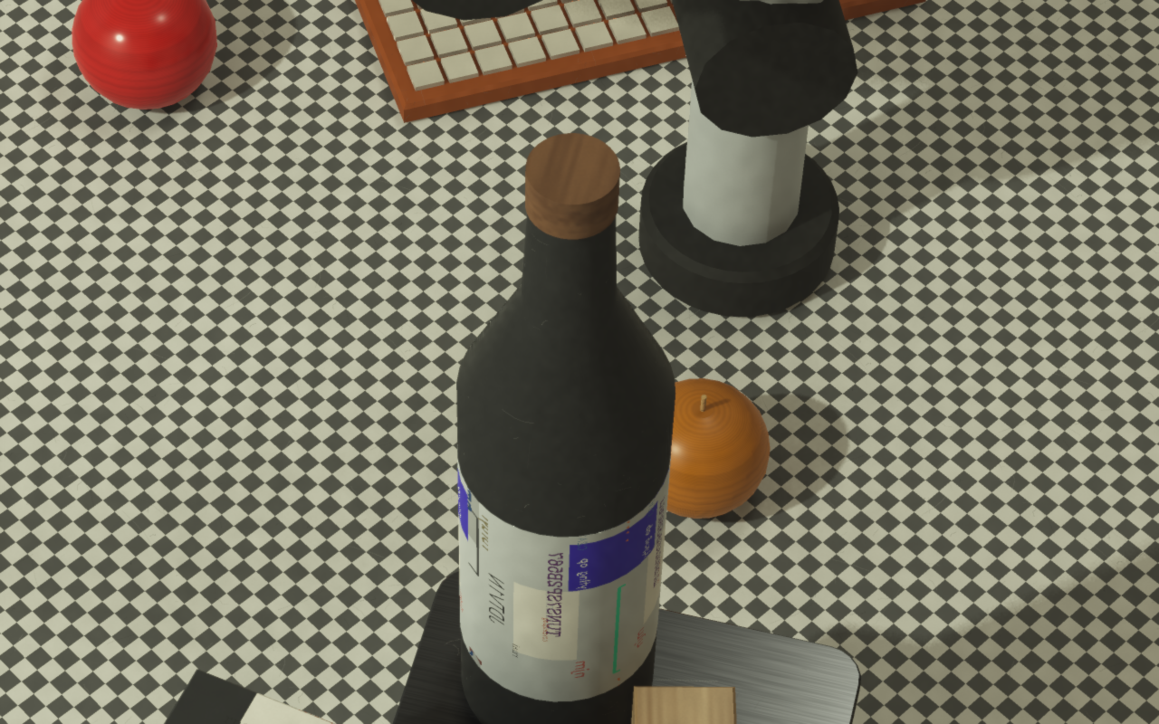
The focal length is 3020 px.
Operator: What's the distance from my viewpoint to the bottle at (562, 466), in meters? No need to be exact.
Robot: about 1.0 meters
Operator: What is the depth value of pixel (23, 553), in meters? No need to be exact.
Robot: about 1.4 meters
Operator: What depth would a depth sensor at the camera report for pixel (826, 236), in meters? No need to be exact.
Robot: about 1.5 meters
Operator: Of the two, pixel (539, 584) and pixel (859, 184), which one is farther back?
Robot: pixel (859, 184)
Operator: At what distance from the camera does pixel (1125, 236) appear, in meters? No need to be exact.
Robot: about 1.6 meters
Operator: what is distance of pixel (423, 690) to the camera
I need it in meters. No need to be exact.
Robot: about 1.2 meters
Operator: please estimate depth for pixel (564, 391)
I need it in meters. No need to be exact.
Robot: about 1.0 meters
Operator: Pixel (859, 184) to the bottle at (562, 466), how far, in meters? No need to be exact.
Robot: about 0.6 meters
